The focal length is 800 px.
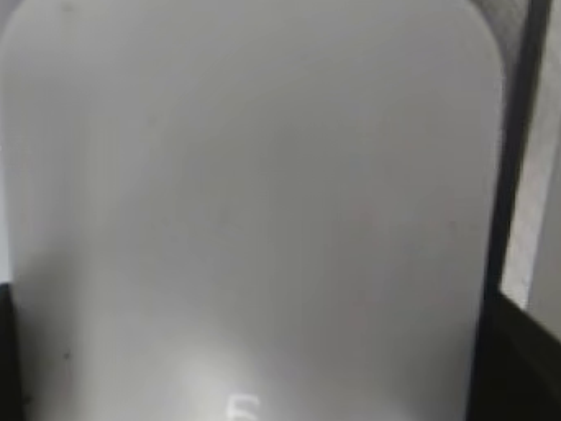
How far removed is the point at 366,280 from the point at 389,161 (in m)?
0.016

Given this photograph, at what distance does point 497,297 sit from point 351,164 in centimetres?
2.9

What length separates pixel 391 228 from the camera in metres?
0.101

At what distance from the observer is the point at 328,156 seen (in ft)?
0.322

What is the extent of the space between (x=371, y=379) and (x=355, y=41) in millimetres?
44

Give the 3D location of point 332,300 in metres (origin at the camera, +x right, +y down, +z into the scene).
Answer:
(0.007, 0.011, 0.104)

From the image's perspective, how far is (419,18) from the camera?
94 millimetres

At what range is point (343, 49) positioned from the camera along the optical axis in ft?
0.310

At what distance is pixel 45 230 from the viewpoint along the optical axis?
102mm

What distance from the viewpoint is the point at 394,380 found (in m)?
0.108

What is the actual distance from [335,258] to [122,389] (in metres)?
0.034

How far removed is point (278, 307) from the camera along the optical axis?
10.4 centimetres

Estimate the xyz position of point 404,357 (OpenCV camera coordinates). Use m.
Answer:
(0.016, 0.019, 0.107)

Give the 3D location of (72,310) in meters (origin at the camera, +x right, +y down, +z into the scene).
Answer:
(-0.027, 0.013, 0.105)

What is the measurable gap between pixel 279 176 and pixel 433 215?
20mm

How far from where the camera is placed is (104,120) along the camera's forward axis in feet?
0.319

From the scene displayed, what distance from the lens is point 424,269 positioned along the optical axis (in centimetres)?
10.3
